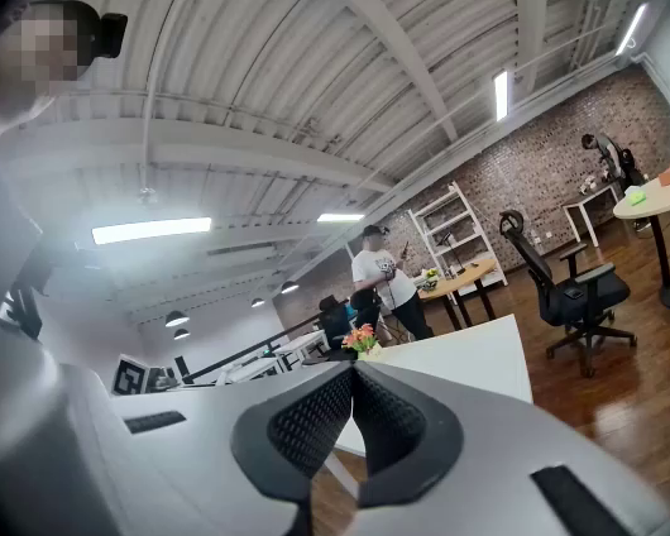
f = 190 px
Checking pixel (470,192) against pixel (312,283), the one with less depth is pixel (470,192).
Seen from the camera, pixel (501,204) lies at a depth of nine feet.
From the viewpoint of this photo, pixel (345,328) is nine feet away.
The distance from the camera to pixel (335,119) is six feet.
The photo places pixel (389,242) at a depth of fourteen feet.
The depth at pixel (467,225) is ten feet.
